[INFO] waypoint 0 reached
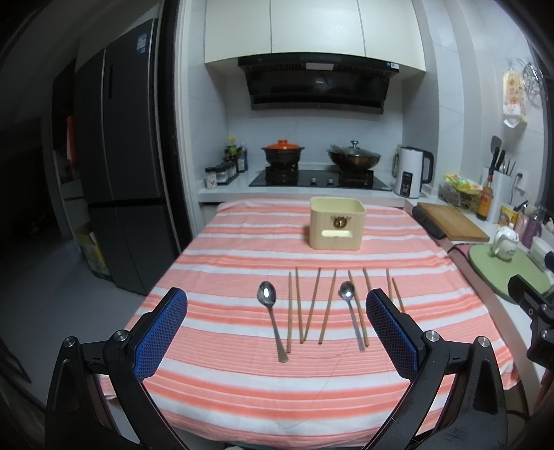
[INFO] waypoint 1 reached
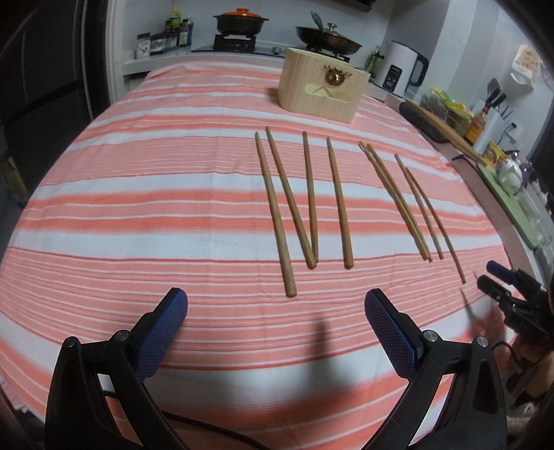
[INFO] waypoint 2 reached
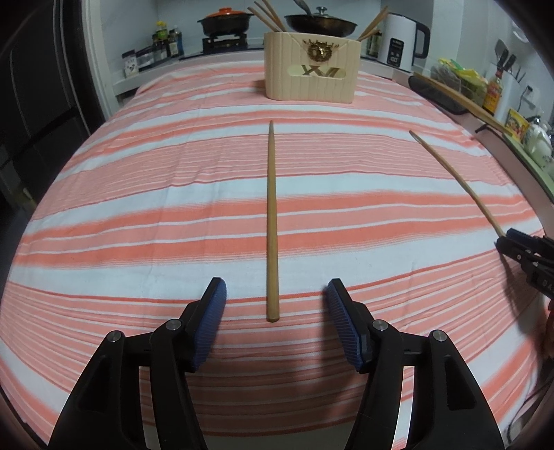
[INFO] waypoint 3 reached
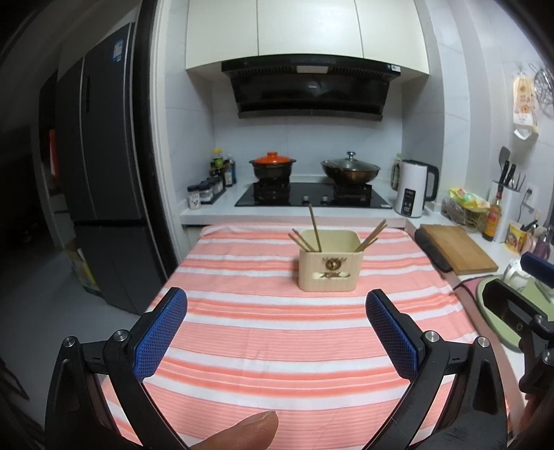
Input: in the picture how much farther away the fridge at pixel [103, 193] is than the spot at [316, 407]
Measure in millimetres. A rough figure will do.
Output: about 602 mm
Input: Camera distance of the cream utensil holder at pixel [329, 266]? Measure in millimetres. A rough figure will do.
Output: about 499 mm
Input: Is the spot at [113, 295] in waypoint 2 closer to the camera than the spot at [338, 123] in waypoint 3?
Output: yes
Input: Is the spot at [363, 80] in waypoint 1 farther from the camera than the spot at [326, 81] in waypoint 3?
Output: no
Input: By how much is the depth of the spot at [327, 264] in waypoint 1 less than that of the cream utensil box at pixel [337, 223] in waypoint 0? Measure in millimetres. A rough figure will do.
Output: 408 mm
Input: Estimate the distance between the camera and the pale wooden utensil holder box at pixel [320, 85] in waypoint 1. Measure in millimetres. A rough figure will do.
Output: about 326 mm
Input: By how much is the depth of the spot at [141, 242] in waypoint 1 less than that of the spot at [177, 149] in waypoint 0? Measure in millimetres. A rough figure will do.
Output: 706 mm
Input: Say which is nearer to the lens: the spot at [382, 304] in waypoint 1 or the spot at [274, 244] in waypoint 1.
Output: the spot at [382, 304] in waypoint 1
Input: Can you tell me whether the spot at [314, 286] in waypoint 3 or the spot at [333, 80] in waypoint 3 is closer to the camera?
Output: the spot at [314, 286] in waypoint 3
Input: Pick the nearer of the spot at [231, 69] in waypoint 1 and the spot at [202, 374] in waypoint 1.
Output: the spot at [202, 374] in waypoint 1
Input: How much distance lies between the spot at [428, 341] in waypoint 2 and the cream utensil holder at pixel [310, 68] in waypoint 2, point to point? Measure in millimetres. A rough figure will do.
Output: about 365 mm
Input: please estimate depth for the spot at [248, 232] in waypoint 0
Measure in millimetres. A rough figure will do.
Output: about 743 mm
